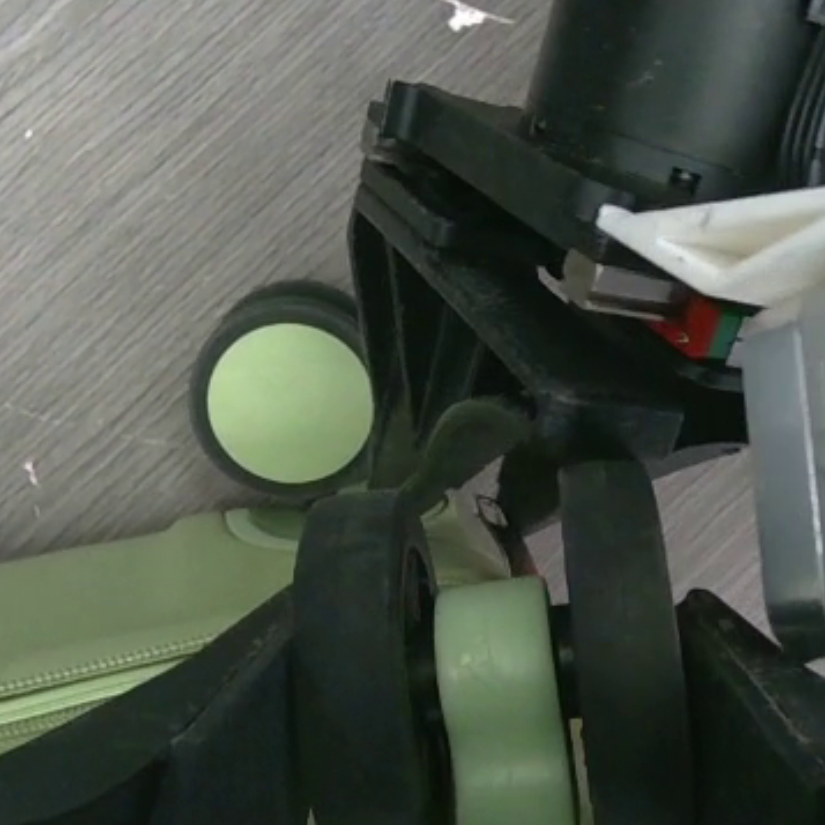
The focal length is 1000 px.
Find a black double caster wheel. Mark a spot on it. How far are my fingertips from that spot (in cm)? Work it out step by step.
Where the fingertips would meet: at (492, 609), depth ~ 14.9 cm
Black double caster wheel: at (283, 400), depth ~ 29.5 cm
Forward = object depth - fingertip depth = 29.5 - 14.9 = 14.6 cm
Right of the fingertips ~ -6.5 cm
Down from the fingertips ~ -4.4 cm
Straight-line distance = sqrt(forward**2 + right**2 + down**2) = sqrt(14.6**2 + (-6.5)**2 + (-4.4)**2) = 16.6 cm
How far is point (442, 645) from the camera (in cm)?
12.2
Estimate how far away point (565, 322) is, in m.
0.16
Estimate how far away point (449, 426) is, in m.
0.19
